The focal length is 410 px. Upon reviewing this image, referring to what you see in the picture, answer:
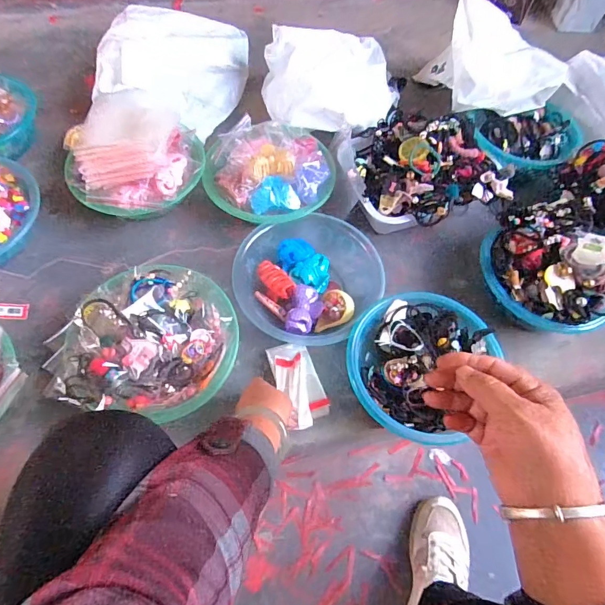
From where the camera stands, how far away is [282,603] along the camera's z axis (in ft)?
2.200

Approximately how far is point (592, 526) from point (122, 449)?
0.376 metres

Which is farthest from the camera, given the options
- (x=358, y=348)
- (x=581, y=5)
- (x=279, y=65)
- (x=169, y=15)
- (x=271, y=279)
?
(x=581, y=5)

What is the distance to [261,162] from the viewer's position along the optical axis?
706 mm

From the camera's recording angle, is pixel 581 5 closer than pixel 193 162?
No

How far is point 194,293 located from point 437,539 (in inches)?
22.00

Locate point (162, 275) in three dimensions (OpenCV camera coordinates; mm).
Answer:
(-210, -41, 612)

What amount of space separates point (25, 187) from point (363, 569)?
34.44 inches

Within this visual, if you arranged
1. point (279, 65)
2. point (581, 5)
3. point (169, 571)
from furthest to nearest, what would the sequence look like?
point (581, 5), point (279, 65), point (169, 571)

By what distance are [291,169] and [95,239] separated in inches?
14.90

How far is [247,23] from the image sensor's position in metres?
1.160

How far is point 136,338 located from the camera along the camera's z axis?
55.6 cm

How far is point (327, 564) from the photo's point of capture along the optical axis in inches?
27.43

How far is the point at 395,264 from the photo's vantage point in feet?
2.588

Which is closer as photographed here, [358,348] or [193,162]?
[358,348]

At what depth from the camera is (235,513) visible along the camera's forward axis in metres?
0.330

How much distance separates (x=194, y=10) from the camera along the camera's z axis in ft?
3.761

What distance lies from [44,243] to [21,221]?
0.206 ft

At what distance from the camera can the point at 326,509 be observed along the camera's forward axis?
0.731 m

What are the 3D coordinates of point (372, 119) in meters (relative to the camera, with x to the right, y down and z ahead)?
(0.148, -0.386, 0.870)

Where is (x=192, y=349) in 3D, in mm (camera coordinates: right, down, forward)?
(-157, 67, 580)

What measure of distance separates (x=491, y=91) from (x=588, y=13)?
25.05 inches

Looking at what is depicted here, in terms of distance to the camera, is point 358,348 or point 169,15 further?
point 169,15
